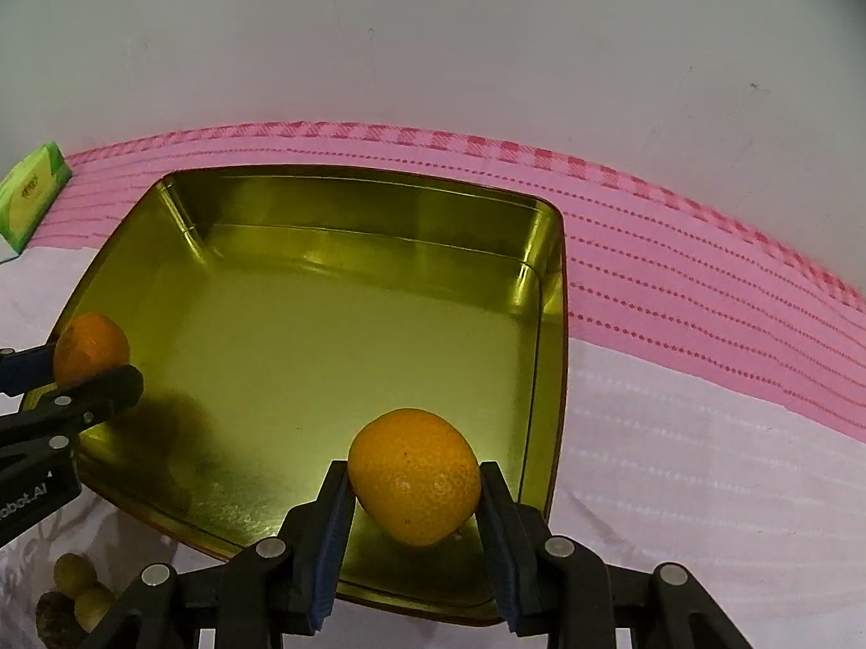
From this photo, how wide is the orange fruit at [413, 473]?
roughly 3.3 centimeters
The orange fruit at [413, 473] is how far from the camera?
Maybe 9.6 centimeters.
